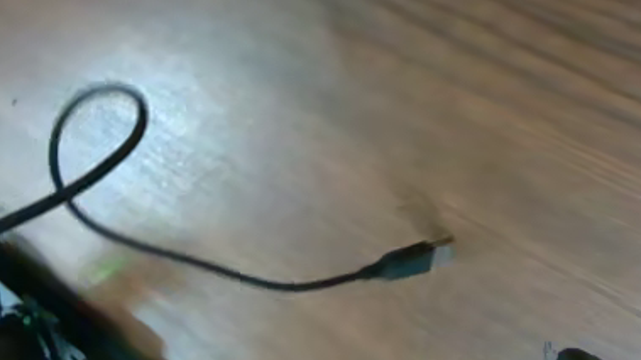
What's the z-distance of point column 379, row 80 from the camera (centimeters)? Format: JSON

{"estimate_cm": 25.5}

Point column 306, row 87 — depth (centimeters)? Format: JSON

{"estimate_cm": 27.6}

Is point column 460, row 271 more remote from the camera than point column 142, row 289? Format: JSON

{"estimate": false}

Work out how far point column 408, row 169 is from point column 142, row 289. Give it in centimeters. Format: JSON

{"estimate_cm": 24.3}

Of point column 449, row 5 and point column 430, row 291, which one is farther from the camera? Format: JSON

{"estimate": "point column 430, row 291"}

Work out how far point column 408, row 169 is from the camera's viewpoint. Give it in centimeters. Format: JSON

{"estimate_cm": 26.3}

